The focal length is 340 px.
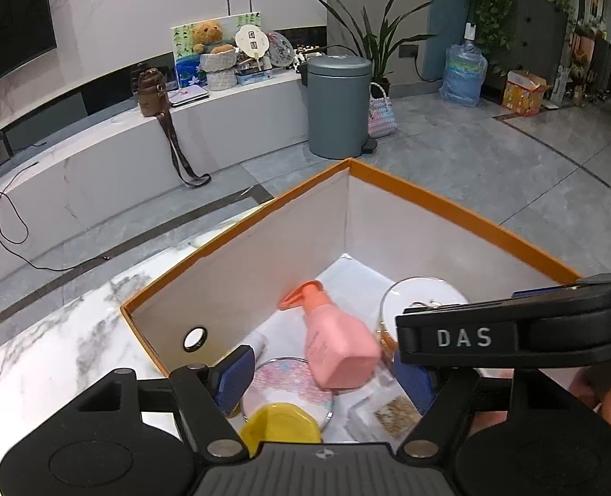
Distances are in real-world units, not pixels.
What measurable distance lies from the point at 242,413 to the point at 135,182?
43.21 inches

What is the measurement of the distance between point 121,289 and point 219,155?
0.99 m

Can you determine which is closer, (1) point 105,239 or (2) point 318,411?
(2) point 318,411

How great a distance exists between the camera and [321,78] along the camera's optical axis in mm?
1077

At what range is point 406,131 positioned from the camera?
1.48 m

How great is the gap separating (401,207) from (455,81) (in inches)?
79.54

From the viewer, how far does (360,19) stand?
1353 mm

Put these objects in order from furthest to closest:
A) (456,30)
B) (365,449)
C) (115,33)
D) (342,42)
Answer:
(456,30) > (342,42) > (115,33) > (365,449)

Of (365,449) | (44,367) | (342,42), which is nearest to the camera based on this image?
(365,449)

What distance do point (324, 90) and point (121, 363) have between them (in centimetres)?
110.5

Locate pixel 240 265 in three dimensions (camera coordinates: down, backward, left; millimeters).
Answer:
(12, -229, 45)

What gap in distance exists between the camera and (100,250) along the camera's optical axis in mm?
978

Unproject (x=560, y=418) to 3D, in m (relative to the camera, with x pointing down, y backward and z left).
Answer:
(0.039, -0.054, -0.060)

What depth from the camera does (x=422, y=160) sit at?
50.15 inches

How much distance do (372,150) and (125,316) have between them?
1.28m

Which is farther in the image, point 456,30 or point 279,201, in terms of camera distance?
point 456,30

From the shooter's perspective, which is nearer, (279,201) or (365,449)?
(365,449)

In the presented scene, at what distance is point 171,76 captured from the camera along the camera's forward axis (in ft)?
3.80

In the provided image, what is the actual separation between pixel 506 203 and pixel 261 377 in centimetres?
115.5

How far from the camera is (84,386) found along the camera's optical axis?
241mm

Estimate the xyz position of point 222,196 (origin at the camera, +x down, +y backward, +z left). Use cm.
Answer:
(-18.0, -113.4, 28.9)

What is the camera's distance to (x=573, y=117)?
78.86 inches

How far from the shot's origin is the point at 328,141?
1.25 metres
